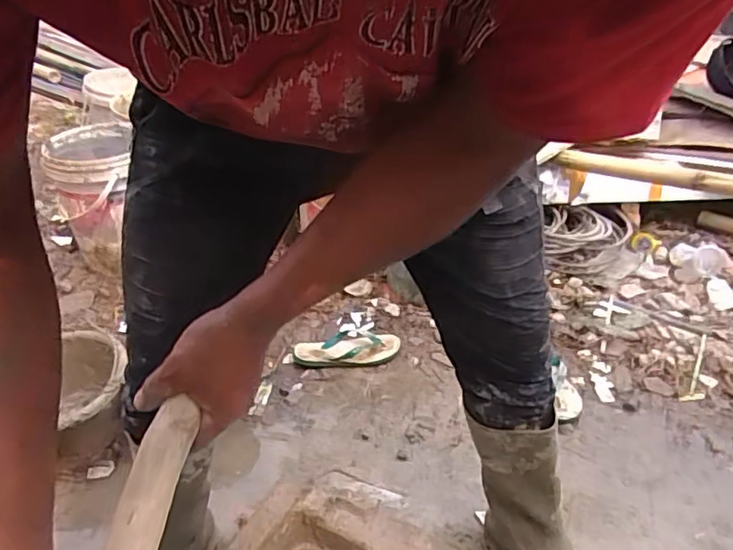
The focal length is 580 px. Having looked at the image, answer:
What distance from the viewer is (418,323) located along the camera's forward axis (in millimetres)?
1550

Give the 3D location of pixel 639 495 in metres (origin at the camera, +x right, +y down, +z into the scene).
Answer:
(0.529, 0.428, 1.119)

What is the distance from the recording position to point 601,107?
14.17 inches

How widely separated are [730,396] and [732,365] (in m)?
0.11

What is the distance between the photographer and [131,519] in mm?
397

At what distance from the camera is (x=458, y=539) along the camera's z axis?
1013 mm

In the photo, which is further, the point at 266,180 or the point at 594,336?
the point at 594,336

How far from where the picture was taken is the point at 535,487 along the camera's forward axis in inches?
33.24

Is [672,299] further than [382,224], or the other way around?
[672,299]

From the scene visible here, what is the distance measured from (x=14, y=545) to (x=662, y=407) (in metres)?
1.33

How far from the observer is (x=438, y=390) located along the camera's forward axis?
4.433 ft

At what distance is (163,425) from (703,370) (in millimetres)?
1376

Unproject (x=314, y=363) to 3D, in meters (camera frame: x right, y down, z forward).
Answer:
(-0.126, 0.214, 1.402)

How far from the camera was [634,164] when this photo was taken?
188.0 cm

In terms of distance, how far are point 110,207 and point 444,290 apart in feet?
4.06

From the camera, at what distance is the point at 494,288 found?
0.67 metres

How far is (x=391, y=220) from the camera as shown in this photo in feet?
1.49

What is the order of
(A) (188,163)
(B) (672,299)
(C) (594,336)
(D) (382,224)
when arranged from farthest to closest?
(B) (672,299) → (C) (594,336) → (A) (188,163) → (D) (382,224)

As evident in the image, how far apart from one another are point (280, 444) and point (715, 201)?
170.3 cm

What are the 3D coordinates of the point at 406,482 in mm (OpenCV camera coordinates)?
(77, 403, 1119)

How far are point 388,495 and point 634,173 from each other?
1351mm

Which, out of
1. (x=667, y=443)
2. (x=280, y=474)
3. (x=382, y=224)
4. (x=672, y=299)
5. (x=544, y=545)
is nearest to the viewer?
(x=382, y=224)

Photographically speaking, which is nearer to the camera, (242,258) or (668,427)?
(242,258)
